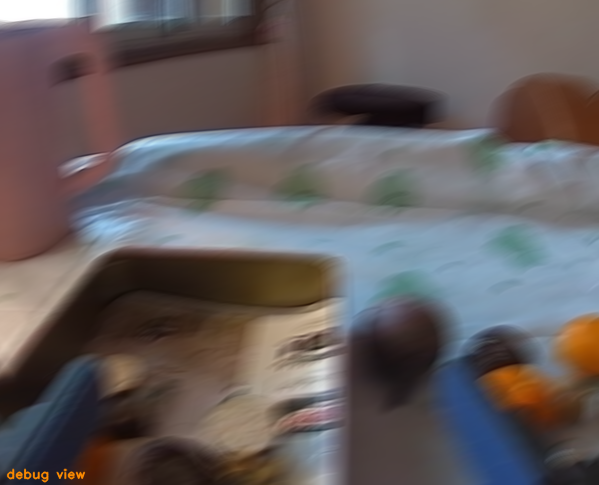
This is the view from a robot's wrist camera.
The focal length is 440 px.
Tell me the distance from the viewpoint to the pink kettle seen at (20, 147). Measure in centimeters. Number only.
32.0
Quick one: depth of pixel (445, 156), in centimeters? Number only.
44.6
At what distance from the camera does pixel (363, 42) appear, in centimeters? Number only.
240.6
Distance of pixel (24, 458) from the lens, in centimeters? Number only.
6.3
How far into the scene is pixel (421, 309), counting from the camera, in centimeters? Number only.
21.8
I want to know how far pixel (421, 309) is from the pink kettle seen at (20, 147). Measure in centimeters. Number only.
34.3
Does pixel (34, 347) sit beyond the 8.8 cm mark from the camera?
yes
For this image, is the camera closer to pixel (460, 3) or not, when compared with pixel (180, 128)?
no
